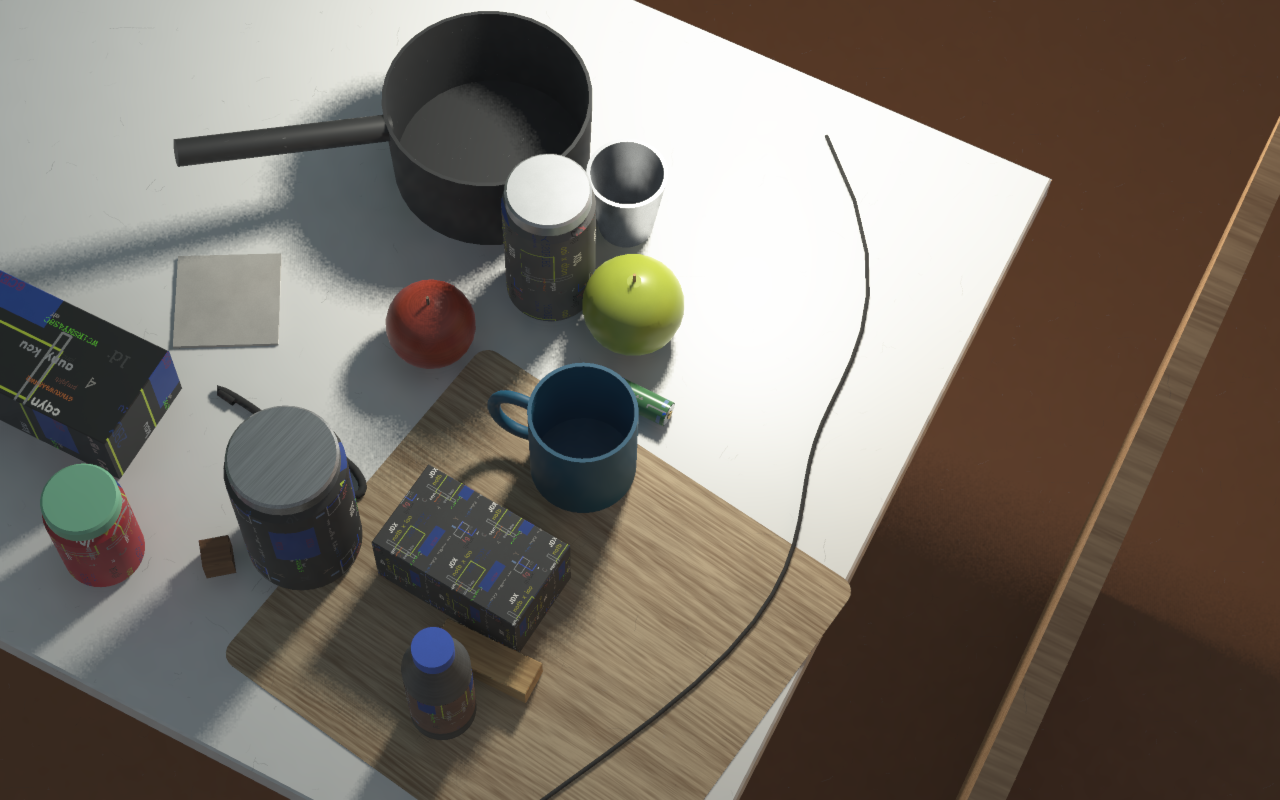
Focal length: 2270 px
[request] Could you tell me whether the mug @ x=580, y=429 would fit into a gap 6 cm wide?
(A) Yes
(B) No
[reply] B
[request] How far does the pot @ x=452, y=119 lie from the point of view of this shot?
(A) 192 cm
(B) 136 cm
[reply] A
